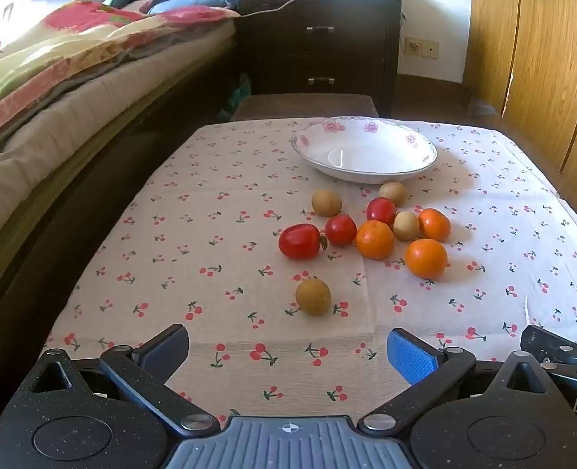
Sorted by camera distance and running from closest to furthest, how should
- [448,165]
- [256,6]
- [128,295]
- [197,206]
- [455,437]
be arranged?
[455,437] < [128,295] < [197,206] < [448,165] < [256,6]

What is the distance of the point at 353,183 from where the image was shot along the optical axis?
14.21 inches

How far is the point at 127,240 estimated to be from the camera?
29.6cm

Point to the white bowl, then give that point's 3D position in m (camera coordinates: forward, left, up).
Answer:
(415, 145), at (0.398, -0.177, 0.128)

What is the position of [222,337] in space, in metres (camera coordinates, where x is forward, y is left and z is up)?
(0.214, 0.049, -0.075)

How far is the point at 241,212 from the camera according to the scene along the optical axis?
326 mm

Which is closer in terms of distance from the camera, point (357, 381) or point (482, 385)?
point (482, 385)

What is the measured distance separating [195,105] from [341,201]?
1.600ft

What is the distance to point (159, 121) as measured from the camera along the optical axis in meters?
0.476

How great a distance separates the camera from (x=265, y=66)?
1012 millimetres

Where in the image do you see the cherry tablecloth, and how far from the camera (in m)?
(208, 228), 0.308 m

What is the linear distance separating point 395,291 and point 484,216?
6.66 inches

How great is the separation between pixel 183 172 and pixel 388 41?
3.059 feet

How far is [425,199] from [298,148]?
0.164 m

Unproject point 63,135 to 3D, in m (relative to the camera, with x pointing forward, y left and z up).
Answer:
(0.266, 0.249, 0.116)

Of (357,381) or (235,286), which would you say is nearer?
(357,381)

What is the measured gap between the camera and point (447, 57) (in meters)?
1.220

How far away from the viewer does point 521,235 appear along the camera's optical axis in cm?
27.8

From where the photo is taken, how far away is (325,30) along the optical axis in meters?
0.906
